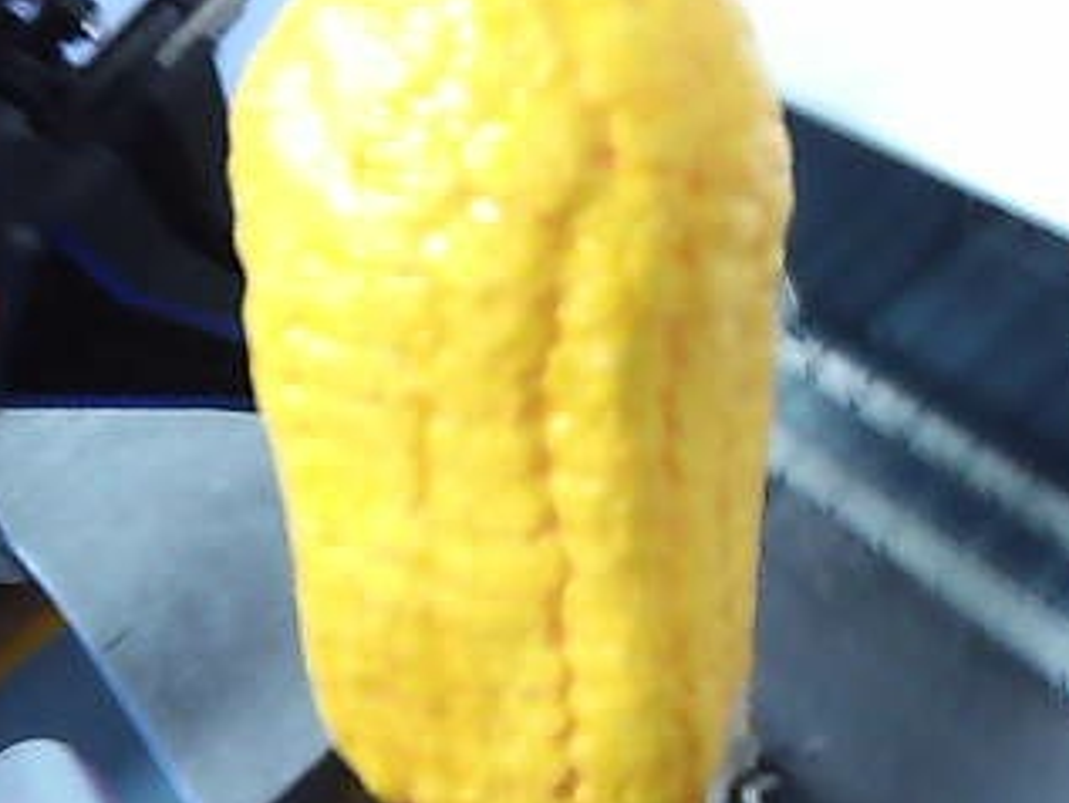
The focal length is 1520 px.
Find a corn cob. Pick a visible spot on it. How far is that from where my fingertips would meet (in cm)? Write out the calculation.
Where the fingertips would meet: pixel (551, 780), depth ≈ 13.4 cm
Corn cob: pixel (510, 477), depth ≈ 10.0 cm
Ahead = object depth - fingertip depth = 10.0 - 13.4 = -3.4 cm
Right of the fingertips ≈ -0.3 cm
Down from the fingertips ≈ -2.7 cm
Total distance = √(ahead² + right² + down²) = √((-3.4)² + (-0.3)² + (-2.7)²) = 4.4 cm
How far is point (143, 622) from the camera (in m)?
0.689
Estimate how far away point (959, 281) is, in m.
0.588
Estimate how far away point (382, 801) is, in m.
0.115
